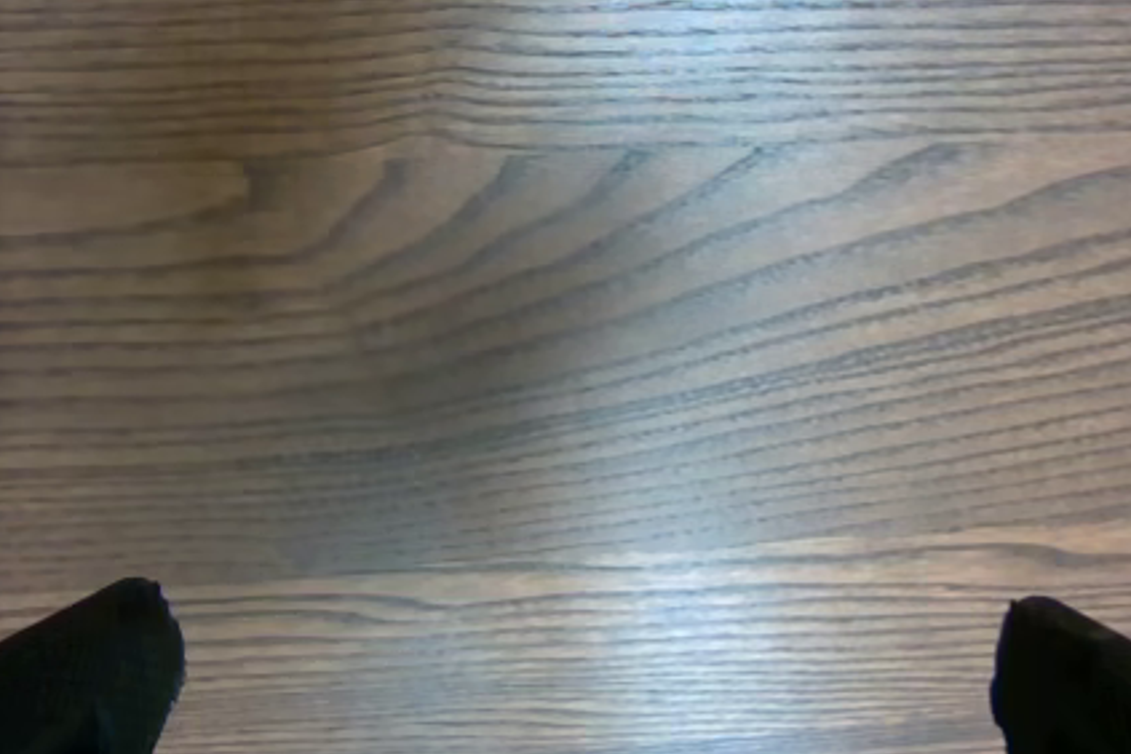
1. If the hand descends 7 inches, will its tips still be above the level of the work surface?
no
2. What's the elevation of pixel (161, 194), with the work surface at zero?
about 0.0 inches
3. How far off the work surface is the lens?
about 9.0 inches
